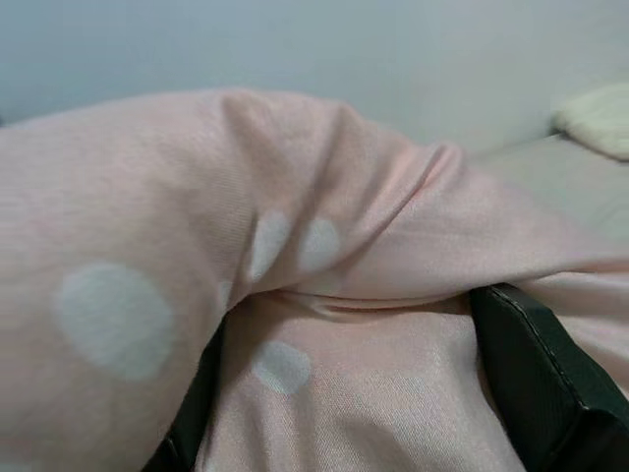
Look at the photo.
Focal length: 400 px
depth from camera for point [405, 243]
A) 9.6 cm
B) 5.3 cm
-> A
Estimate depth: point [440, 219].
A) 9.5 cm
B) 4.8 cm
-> A
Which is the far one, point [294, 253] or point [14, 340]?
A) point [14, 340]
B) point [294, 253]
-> B
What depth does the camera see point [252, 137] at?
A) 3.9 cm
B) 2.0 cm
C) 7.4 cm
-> C
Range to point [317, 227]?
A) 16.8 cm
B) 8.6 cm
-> B
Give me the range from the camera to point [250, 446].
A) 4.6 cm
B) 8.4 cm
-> B
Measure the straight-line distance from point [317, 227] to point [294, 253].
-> 0.8 cm
